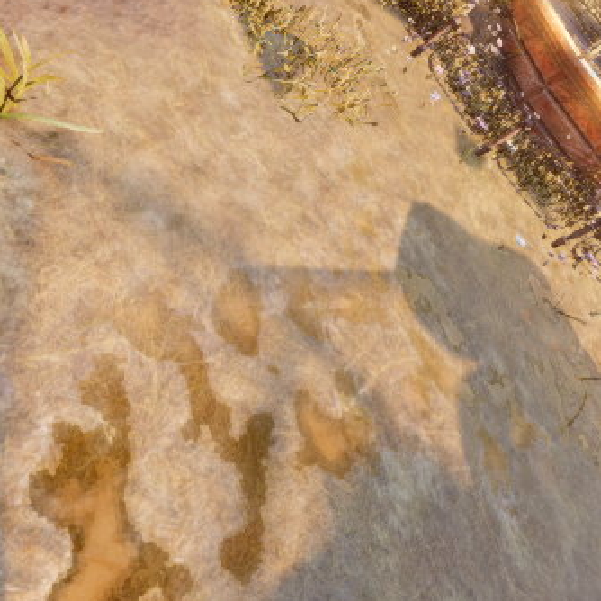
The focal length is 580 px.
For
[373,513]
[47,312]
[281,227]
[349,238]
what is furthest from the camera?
[349,238]

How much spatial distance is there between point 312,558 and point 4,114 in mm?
3658

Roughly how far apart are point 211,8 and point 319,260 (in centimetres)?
310

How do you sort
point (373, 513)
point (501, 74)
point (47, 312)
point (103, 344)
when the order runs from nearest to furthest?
point (47, 312) → point (103, 344) → point (373, 513) → point (501, 74)

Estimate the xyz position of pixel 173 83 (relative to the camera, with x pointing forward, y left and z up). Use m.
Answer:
(5.09, 1.20, 2.06)

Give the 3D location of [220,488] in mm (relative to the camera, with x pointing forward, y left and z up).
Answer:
(4084, 547, -1192)

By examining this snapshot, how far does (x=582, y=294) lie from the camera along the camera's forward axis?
9933 millimetres

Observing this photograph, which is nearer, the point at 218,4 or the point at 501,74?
the point at 218,4

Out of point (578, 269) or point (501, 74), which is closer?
point (578, 269)

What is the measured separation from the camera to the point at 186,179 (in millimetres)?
4767

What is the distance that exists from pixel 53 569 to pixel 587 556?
224 inches

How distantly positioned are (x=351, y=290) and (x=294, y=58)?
115 inches

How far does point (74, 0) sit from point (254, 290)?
298 centimetres

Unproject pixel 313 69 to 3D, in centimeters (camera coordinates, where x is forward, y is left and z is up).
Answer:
(691, -17, 295)

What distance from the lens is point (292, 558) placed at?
4302mm

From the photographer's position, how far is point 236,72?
5.84 m

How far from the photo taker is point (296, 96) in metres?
6.39

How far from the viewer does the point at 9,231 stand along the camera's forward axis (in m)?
3.49

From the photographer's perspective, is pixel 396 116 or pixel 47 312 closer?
pixel 47 312

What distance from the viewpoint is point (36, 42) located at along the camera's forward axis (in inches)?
161

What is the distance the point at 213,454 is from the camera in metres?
4.15

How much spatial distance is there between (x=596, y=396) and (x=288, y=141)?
5799 mm

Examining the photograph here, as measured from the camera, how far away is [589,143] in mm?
13059
